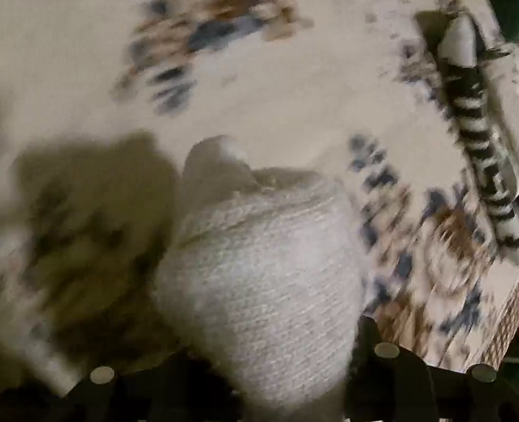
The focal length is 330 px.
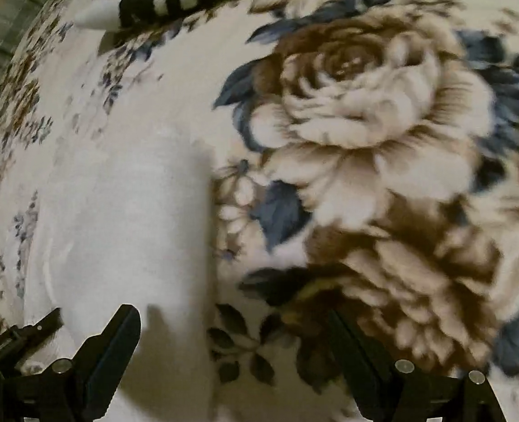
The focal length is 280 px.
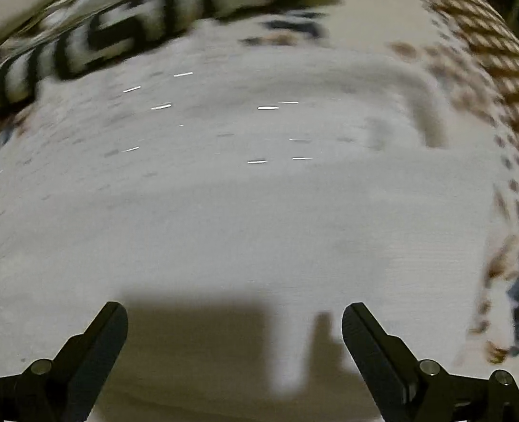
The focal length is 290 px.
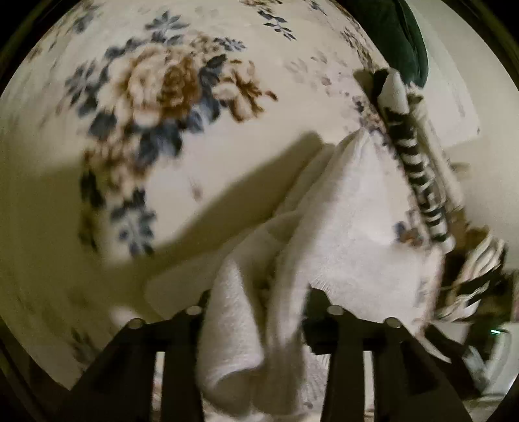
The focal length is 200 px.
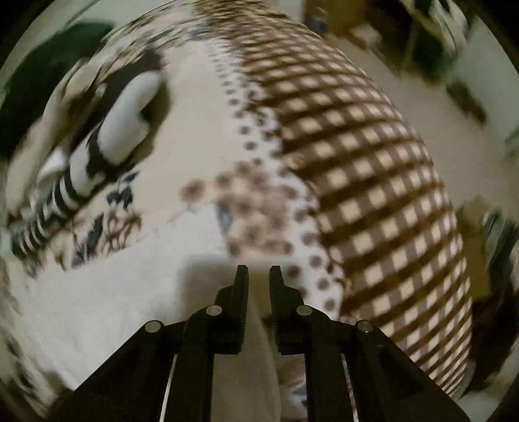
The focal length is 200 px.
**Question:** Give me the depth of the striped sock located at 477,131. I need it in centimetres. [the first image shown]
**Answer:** The camera is 45.0 cm from the striped sock located at 477,131.

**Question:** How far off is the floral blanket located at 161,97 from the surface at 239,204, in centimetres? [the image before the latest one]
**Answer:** Somewhere around 11.5 cm.

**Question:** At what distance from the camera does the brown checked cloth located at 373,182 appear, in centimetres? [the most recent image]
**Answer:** It's roughly 17.1 cm from the lens.

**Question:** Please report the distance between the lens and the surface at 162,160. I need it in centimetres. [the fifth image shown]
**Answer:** Somewhere near 20.2 cm.

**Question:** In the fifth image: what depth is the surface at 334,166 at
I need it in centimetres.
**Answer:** Maybe 17.9 cm.

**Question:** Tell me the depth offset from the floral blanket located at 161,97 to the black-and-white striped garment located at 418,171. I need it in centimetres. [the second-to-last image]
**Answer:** 20.0 cm behind.

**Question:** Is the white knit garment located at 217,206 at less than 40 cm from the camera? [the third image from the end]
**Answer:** yes

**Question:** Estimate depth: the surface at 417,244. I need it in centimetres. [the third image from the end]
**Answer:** About 16.6 cm.

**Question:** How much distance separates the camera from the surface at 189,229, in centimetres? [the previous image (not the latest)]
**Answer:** 13.9 cm.

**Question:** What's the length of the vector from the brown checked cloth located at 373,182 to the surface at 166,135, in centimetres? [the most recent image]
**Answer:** That's roughly 23.6 cm.

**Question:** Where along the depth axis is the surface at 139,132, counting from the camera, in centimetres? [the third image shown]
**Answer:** Estimated at 21.0 cm.

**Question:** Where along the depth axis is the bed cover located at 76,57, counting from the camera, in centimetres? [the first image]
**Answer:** Depth: 22.9 cm.

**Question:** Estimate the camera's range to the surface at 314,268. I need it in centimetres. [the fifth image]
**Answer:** About 16.4 cm from the camera.

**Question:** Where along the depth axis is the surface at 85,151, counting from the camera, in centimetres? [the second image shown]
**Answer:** The depth is 31.4 cm.

